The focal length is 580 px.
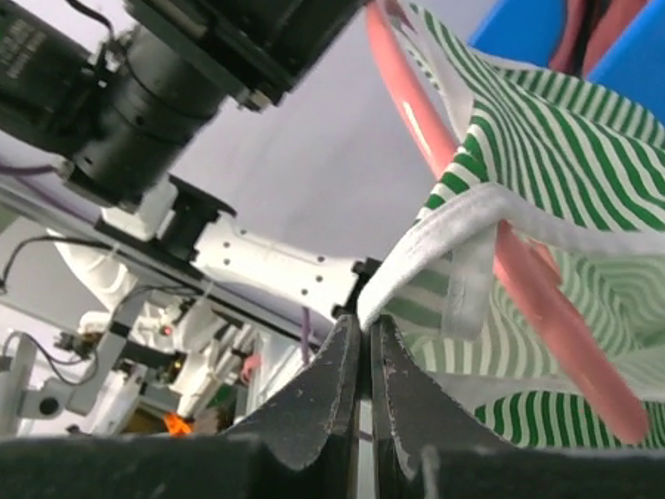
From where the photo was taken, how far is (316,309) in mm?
541

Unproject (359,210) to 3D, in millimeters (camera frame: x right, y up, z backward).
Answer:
(41, 57, -843)

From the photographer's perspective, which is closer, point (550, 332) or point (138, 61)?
point (550, 332)

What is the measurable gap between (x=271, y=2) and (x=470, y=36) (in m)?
0.512

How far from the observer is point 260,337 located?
4.349 feet

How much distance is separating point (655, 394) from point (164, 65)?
0.287m

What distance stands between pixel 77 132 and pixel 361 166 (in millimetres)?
511

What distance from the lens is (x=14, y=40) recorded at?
1.008ft

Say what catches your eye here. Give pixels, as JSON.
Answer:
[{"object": "pink hanger", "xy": [531, 296]}]

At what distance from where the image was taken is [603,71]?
0.394 meters

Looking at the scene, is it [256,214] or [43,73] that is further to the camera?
[256,214]

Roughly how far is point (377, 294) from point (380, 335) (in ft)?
0.067

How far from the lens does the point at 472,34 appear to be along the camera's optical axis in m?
0.670

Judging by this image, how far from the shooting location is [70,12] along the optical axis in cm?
68.0

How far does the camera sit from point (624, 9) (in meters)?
0.551

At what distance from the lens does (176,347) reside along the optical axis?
1.479 m

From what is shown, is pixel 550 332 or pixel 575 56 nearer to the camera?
pixel 550 332

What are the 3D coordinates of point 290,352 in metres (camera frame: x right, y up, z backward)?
(-0.077, -0.192, -1.095)
